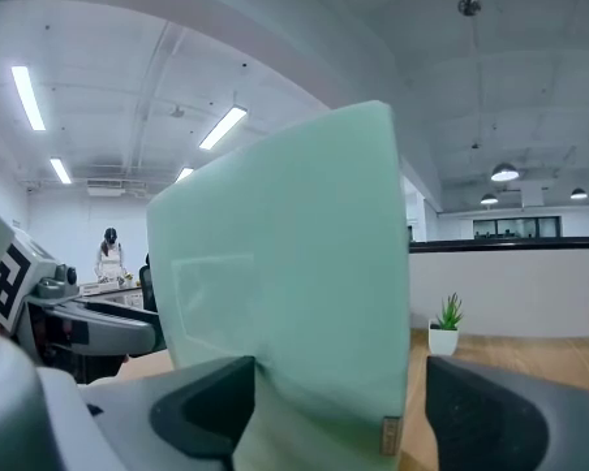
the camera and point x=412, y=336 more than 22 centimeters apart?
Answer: yes
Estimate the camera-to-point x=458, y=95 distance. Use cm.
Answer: 210.7
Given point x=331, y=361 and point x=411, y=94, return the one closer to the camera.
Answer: point x=331, y=361
